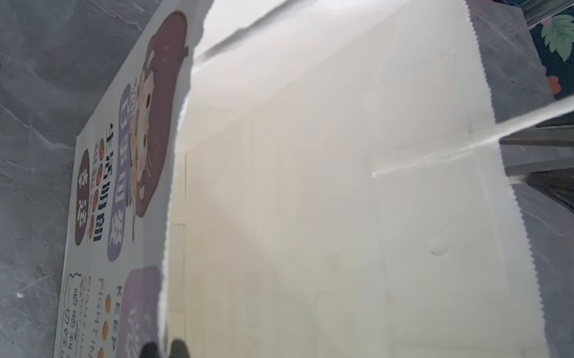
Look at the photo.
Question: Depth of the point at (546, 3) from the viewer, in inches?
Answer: around 32.7 in

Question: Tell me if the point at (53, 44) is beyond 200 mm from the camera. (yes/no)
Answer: yes

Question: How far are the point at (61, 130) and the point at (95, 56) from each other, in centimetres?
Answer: around 8.4 cm

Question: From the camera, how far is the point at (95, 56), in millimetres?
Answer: around 356 mm

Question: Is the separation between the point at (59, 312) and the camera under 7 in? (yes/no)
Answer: no

